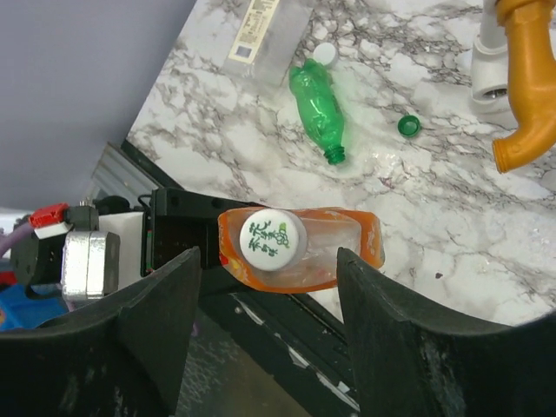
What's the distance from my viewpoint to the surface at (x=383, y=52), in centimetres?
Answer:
That's 51.2 centimetres.
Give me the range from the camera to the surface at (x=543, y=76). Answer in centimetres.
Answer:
That's 17.5 centimetres.
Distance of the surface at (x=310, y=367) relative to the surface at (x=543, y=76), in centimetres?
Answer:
I get 47.8 centimetres.
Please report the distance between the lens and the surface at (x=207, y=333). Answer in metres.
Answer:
The depth is 0.612 metres.
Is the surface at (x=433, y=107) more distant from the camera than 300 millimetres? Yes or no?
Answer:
yes
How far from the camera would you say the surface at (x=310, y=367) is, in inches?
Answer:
Maybe 20.7 inches.
